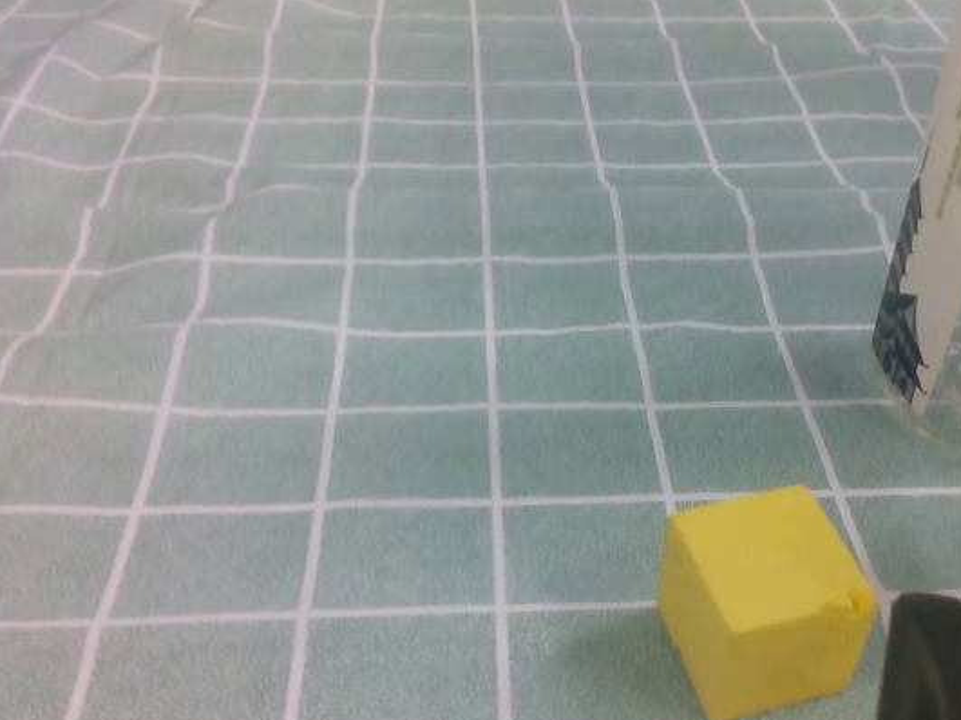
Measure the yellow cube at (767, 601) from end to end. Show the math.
True size ≈ 4.9 cm
Edge pixels: (739, 499), (796, 704)
Size in pixels = √((796 - 739)² + (704 - 499)²) = 213 px
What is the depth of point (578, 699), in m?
0.251
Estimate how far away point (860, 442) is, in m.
0.321
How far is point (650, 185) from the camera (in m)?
0.430
